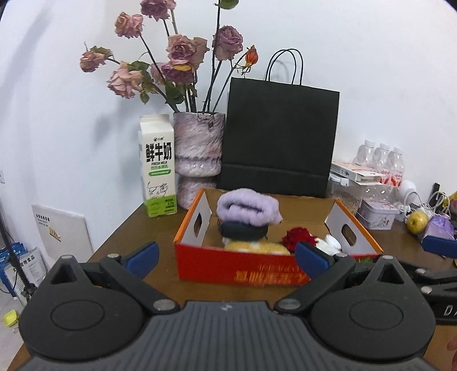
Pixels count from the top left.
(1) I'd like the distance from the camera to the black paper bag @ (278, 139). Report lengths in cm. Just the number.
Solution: 45.2
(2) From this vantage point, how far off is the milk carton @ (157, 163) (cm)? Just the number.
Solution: 44.1
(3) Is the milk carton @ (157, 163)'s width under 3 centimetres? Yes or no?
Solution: no
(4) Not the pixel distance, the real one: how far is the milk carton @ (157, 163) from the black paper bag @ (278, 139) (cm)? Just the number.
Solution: 27.0
